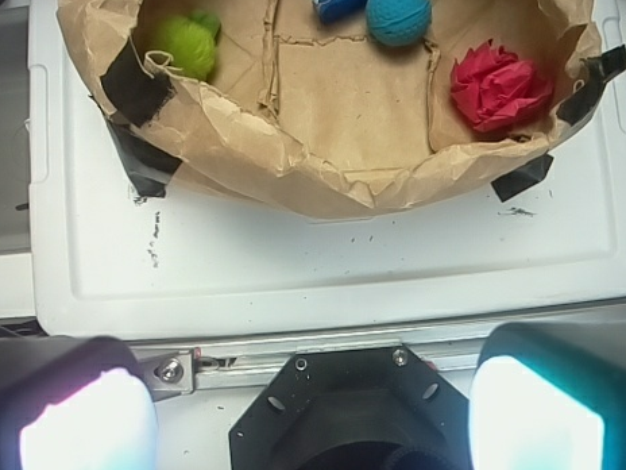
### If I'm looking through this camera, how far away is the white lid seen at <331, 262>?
11.5 inches

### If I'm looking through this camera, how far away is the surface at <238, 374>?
11.3 inches

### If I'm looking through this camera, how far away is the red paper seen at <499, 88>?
10.0 inches

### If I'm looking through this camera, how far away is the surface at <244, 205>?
11.5 inches

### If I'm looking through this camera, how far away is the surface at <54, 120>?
11.3 inches

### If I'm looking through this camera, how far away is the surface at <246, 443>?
10.5 inches

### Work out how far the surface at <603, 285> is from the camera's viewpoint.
11.6 inches

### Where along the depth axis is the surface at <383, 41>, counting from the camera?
10.9 inches

